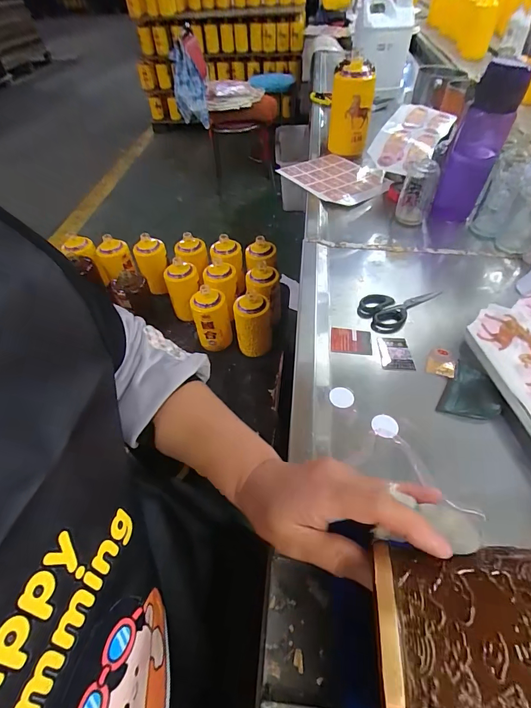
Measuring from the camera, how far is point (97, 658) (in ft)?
0.700

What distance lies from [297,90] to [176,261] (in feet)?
6.704

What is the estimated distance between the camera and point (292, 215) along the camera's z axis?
6.329 ft

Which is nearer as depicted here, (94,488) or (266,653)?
(94,488)

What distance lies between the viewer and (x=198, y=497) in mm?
445

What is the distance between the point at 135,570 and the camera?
9.70 inches

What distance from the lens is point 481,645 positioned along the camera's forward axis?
0.557 ft

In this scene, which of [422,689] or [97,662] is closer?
[422,689]

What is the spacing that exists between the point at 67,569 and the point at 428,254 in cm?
61.5

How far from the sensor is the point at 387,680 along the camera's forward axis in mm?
178

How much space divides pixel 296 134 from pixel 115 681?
7.276ft

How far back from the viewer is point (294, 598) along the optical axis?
272 millimetres

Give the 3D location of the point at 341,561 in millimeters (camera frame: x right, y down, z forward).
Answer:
(48, 130, 225)

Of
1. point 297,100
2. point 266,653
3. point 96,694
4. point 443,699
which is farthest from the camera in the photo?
point 297,100

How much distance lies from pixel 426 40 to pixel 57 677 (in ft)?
6.944

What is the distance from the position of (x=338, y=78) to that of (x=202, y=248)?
1.647 feet

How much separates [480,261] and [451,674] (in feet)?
1.896

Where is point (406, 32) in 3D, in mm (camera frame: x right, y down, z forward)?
(365, -834, 933)

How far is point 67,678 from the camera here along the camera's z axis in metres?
0.191

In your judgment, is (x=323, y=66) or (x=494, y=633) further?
(x=323, y=66)

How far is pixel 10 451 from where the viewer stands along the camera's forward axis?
0.587 ft

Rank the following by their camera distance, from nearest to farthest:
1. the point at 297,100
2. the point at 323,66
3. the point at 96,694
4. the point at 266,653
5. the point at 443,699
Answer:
the point at 443,699 < the point at 96,694 < the point at 266,653 < the point at 323,66 < the point at 297,100

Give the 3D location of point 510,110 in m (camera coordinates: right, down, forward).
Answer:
(0.368, -0.366, 0.541)
